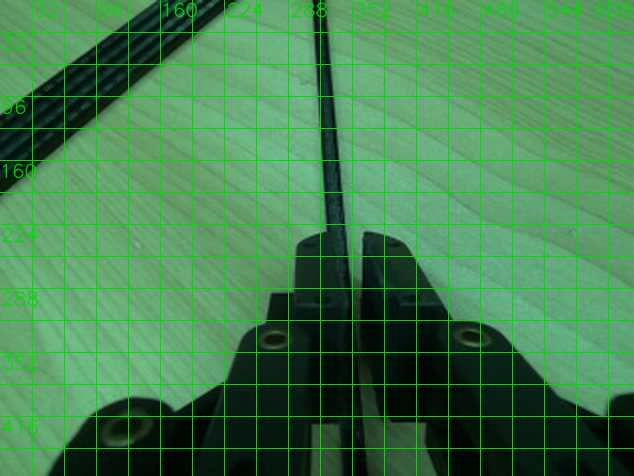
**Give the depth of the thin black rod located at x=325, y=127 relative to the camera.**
5.2 in.

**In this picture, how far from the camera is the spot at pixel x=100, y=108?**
5.5 in.

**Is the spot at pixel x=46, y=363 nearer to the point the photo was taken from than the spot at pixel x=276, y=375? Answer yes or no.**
No.

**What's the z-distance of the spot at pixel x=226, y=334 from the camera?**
4.3 in.

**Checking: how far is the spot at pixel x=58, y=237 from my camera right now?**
4.8 in.

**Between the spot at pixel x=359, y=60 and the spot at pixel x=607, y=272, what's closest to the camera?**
The spot at pixel x=607, y=272.

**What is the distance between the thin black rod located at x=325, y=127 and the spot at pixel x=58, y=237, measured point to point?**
3.3 in.

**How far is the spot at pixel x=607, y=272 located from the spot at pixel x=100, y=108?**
6.2 in.

